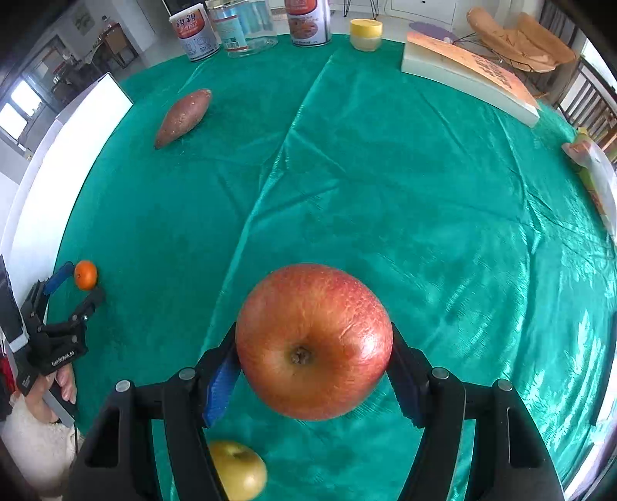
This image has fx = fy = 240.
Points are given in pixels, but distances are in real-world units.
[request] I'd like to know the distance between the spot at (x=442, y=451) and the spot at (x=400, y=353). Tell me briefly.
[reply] That's roughly 47 millimeters.
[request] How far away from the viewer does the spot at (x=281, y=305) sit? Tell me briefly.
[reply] Close to 84 millimeters.
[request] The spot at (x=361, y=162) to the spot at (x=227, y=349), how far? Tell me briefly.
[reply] About 166 millimeters, straight-line.
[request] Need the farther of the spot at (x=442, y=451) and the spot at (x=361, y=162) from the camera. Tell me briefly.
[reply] The spot at (x=361, y=162) is more distant.
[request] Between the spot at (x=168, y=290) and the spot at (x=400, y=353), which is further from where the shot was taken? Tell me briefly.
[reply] The spot at (x=168, y=290).
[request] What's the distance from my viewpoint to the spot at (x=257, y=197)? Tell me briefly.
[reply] Close to 179 millimeters.
